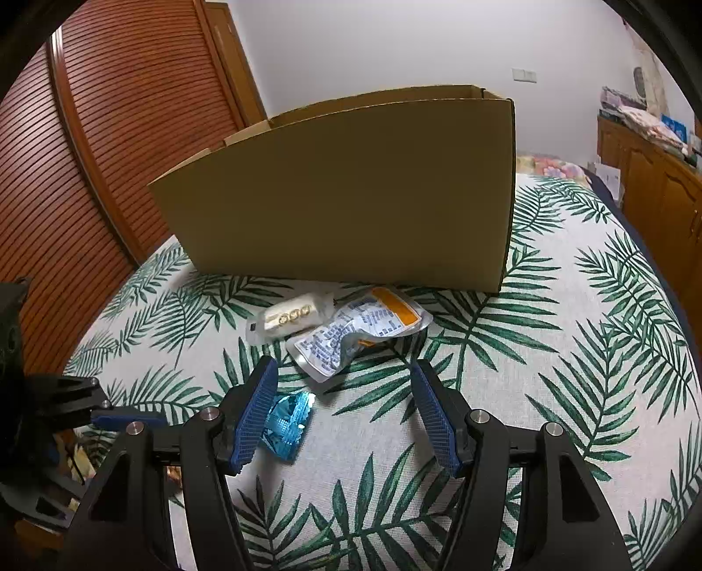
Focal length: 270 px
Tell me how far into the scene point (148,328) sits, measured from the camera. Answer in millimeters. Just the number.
236

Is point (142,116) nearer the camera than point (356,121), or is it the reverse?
point (356,121)

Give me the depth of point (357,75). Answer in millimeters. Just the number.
1419

